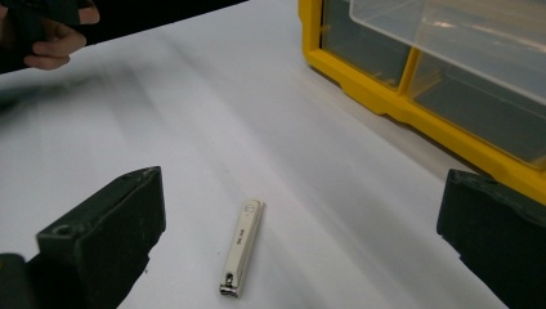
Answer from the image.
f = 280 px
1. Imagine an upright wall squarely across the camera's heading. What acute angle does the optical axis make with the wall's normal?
47°
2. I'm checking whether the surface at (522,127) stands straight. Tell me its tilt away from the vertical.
4°
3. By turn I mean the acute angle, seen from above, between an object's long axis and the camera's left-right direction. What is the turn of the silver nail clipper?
78°
